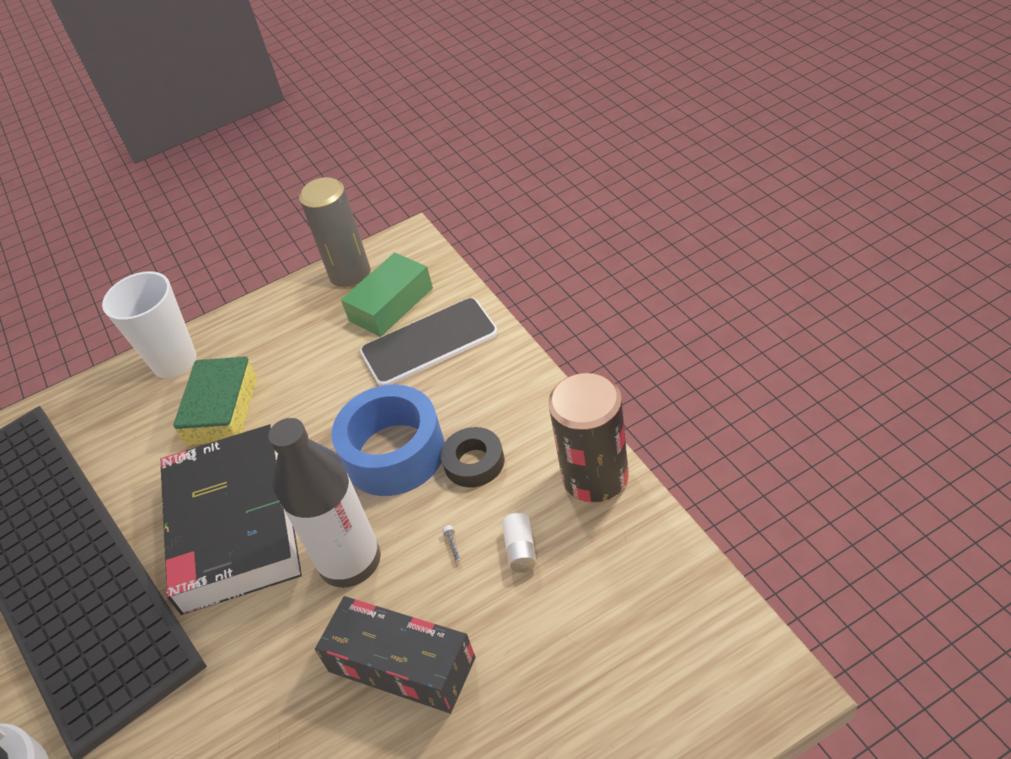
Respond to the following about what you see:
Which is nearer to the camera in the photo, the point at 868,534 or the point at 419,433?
the point at 419,433

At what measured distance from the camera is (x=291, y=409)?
1116 millimetres

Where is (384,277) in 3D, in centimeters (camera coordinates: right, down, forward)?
(-14.3, -12.0, 118.7)

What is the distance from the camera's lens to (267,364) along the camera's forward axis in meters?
1.17

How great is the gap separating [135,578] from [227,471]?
0.440ft

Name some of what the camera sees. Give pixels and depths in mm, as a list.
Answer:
- cup [152, 326]: 1110 mm
- phone [428, 341]: 1143 mm

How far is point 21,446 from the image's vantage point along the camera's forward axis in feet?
3.66

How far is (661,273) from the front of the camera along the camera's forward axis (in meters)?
2.12

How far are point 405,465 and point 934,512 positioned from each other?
105.0cm

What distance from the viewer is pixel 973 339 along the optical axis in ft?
6.16

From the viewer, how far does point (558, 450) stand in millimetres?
939

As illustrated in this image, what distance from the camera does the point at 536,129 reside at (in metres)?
2.55

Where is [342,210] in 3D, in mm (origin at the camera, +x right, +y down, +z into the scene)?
(-189, -196, 1160)

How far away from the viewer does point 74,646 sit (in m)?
0.93

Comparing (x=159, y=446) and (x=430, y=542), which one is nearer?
(x=430, y=542)

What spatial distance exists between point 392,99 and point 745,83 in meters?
0.94

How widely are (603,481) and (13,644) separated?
0.59 m

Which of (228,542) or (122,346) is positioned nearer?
(228,542)
